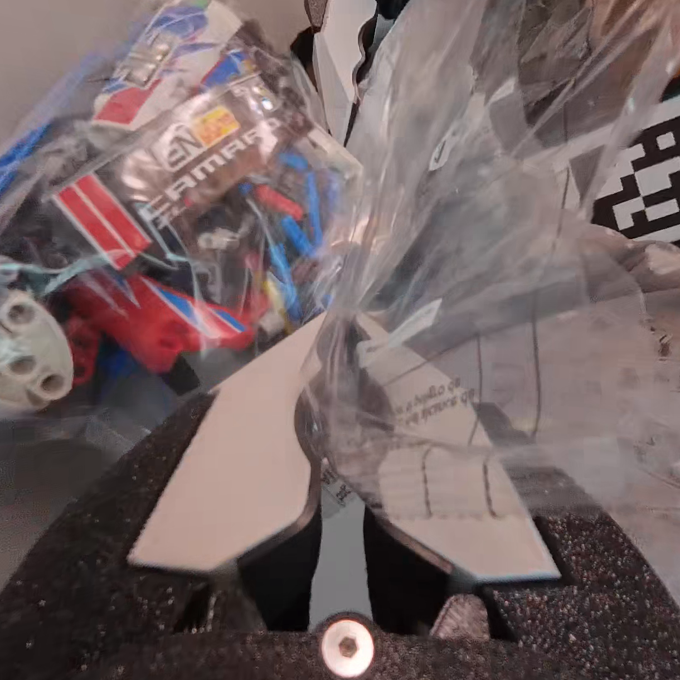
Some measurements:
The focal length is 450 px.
### At what distance from the camera does the surface at (206, 608) appear?
5.8 cm.

### Compute the depth of the surface at (530, 576) in camera coordinates.
6.2 cm.

### whats closer to the camera the surface at (621, 425) or the surface at (498, 547)
The surface at (498, 547).

### Depth reading at the surface at (503, 352)?
10.1 cm.

### Ranking the surface at (362, 47) and the surface at (117, 279) by distance from the camera, which comes out farther?
The surface at (362, 47).

### How far is the surface at (117, 279) to the surface at (530, 576)?
10.3 cm.

